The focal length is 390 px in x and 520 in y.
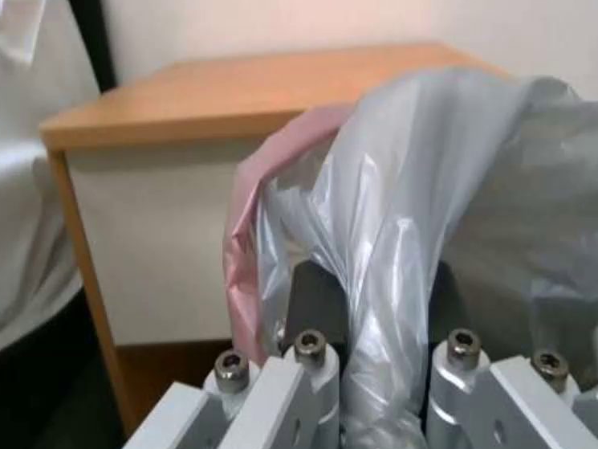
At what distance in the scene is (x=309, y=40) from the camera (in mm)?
602

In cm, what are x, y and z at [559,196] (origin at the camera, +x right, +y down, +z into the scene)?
(9.0, -0.7, 13.1)

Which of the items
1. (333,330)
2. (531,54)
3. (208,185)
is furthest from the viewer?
(531,54)

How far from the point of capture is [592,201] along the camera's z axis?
13.1 cm

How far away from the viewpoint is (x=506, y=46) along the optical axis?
57.7 cm

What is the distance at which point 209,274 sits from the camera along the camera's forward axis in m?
0.355

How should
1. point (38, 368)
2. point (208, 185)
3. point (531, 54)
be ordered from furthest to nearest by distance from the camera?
point (531, 54) > point (38, 368) > point (208, 185)

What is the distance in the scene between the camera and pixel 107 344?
387mm

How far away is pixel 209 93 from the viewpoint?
1.241 feet

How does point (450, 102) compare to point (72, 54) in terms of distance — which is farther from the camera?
point (72, 54)

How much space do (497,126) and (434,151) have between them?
23 millimetres

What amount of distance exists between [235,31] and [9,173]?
1.120 feet

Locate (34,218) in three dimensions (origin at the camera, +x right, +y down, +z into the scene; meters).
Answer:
(-0.251, -0.004, 0.395)

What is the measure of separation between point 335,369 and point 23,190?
15.50 inches

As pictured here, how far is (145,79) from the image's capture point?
1.605 ft

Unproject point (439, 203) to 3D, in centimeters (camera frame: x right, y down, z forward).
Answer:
(4.0, -0.5, 11.1)

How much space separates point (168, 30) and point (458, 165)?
592 mm

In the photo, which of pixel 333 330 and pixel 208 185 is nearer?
pixel 333 330

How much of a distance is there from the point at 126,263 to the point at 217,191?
100 mm

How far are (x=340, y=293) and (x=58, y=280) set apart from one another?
0.402 metres

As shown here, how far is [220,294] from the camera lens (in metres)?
0.360

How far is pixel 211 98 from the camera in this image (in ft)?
1.159

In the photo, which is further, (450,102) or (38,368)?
(38,368)
